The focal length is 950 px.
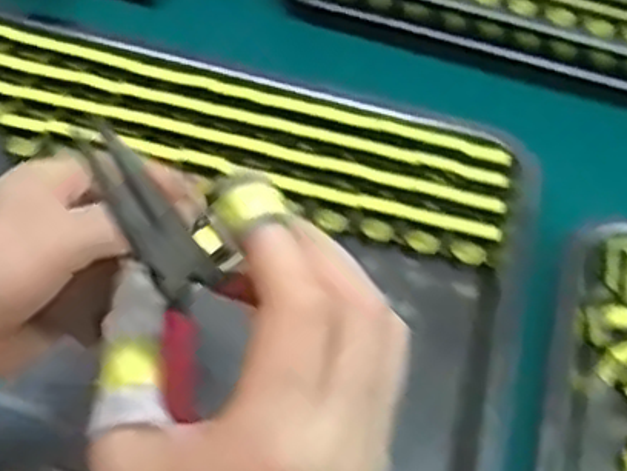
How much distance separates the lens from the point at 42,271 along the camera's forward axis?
0.32m

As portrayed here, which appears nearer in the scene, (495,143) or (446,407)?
(446,407)

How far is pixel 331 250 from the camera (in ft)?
0.85

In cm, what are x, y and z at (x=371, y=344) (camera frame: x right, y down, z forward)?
(1.6, 2.9, 25.6)

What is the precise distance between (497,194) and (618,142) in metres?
0.33

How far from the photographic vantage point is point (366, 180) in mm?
511

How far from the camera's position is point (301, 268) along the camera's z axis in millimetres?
251

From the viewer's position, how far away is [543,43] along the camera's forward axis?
614 mm

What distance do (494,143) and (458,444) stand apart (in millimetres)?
188

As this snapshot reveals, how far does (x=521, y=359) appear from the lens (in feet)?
1.47

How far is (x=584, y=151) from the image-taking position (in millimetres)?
813

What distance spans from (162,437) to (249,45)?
518 millimetres

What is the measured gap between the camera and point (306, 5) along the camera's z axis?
63.0 cm

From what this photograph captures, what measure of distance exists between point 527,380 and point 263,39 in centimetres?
39.4

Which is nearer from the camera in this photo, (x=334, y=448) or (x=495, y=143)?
(x=334, y=448)

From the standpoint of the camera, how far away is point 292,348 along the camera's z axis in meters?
0.24

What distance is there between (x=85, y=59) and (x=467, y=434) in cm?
30.7

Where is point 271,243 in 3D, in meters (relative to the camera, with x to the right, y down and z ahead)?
(-0.011, 0.002, 0.252)

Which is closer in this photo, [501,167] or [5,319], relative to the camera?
[5,319]

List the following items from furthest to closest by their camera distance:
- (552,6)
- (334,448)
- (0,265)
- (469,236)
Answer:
(552,6) > (469,236) > (0,265) > (334,448)

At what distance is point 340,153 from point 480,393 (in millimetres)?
161

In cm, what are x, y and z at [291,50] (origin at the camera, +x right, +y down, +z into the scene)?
(-1.7, -14.5, 74.1)

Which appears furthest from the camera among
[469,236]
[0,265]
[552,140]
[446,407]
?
[552,140]
